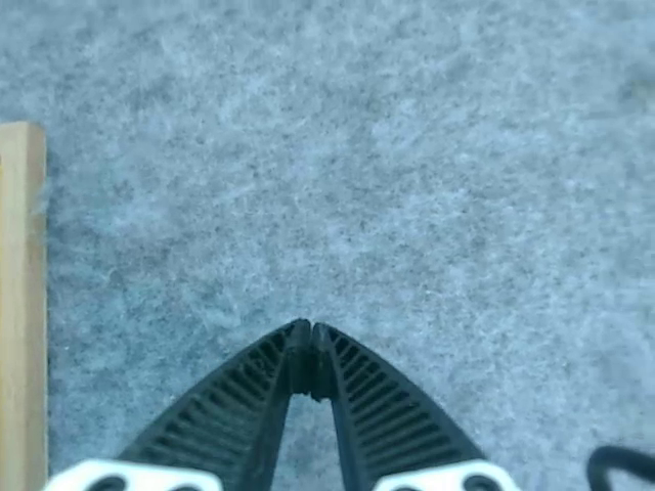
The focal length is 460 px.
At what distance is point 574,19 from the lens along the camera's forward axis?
14.5cm

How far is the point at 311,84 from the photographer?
0.491 ft

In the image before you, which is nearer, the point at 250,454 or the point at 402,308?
the point at 250,454

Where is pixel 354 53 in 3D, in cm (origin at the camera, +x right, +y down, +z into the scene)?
(0.5, -6.2, 15.0)

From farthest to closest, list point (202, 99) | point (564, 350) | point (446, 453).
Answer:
1. point (202, 99)
2. point (564, 350)
3. point (446, 453)

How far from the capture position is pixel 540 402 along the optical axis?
130 millimetres

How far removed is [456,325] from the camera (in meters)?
0.135

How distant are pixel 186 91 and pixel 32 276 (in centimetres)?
7.5

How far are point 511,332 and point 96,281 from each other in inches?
5.00

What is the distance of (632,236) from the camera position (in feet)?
0.442

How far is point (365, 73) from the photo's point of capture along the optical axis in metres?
0.149

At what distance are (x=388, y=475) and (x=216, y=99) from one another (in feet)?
0.404

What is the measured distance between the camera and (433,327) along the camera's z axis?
5.33 inches

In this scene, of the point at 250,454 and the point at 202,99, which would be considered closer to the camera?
the point at 250,454

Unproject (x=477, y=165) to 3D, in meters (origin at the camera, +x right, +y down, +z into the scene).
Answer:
(0.042, -0.025, 0.142)

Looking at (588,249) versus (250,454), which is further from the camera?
(588,249)

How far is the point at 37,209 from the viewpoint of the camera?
0.147 meters

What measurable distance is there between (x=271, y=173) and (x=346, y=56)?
4.5cm

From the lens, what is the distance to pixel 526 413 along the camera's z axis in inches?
5.10

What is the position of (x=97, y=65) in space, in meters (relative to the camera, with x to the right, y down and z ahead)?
(-0.082, -0.061, 0.157)

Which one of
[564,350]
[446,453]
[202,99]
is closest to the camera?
[446,453]

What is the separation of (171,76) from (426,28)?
0.279 feet

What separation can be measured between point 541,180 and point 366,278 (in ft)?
0.198
